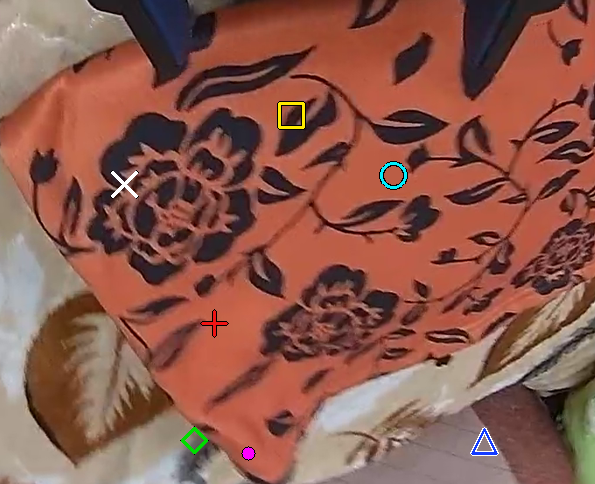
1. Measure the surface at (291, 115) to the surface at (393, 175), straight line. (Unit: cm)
5.9 centimetres.
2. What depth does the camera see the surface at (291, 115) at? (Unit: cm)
19.6 centimetres.
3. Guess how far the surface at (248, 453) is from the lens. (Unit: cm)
30.1 centimetres.
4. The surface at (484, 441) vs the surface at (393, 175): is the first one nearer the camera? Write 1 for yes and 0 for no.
0
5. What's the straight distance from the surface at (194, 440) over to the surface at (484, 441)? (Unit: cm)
32.7 centimetres.
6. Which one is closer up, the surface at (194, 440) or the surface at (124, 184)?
The surface at (124, 184).
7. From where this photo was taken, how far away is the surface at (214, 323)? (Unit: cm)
24.4 centimetres.
